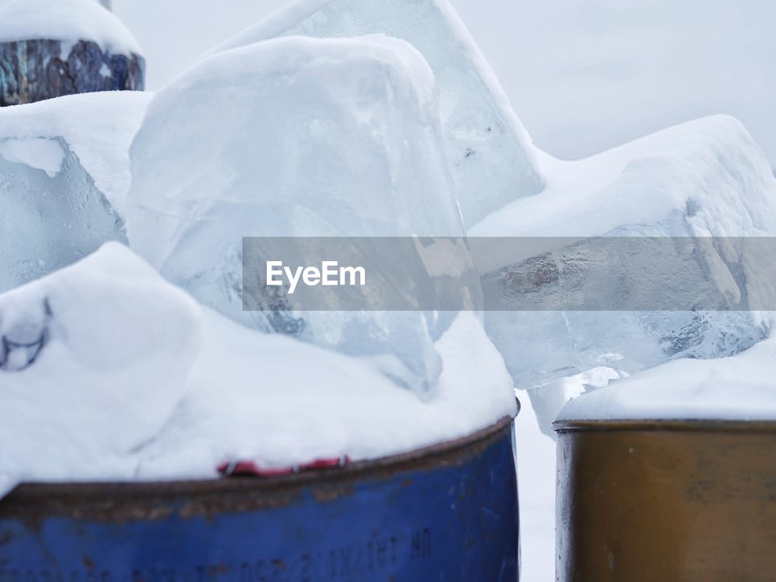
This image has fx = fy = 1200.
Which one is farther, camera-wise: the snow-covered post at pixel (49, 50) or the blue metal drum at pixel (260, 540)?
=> The snow-covered post is more distant.
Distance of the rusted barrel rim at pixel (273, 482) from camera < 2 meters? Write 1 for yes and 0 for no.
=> 1
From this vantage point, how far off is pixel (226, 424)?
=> I'd estimate 113.2 centimeters.
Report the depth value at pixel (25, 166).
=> About 167.3 centimeters.
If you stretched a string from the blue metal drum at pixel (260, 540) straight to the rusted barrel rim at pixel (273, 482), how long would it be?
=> Roughly 5.5 centimeters in a straight line.
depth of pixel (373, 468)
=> I'd estimate 117.3 centimeters.
